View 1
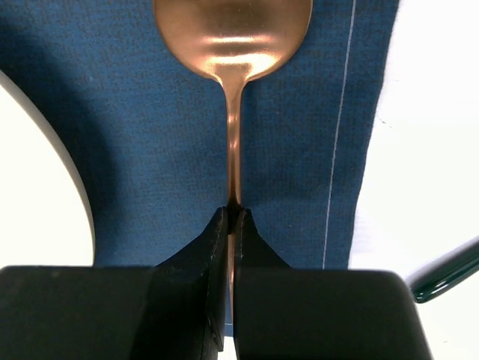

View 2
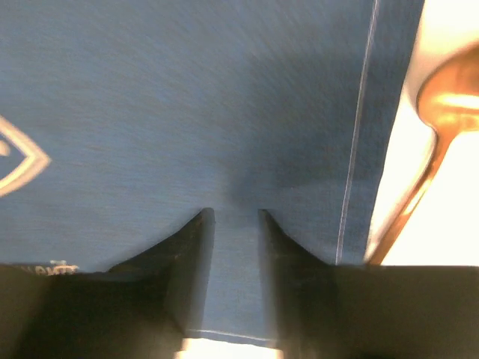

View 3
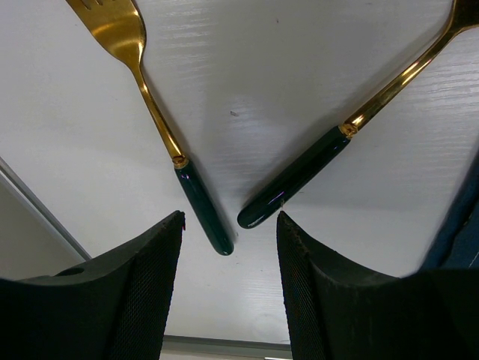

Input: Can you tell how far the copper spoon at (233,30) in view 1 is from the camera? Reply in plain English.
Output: Looking through the camera, the copper spoon at (233,30) in view 1 is about 0.106 meters away.
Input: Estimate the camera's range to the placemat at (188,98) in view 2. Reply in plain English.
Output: As far as I can tell, the placemat at (188,98) in view 2 is 0.146 meters from the camera.
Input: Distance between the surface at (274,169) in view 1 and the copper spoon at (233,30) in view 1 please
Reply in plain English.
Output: The vector from the surface at (274,169) in view 1 to the copper spoon at (233,30) in view 1 has a length of 0.067 meters.
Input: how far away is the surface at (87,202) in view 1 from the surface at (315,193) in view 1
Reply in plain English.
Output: The surface at (87,202) in view 1 lies at a distance from the surface at (315,193) in view 1 of about 0.110 meters.
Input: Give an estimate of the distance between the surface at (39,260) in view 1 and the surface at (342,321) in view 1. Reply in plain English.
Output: The surface at (39,260) in view 1 and the surface at (342,321) in view 1 are 0.191 meters apart.
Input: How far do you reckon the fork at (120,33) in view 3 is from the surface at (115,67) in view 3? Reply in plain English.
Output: Going straight from the fork at (120,33) in view 3 to the surface at (115,67) in view 3 covers 0.016 meters.
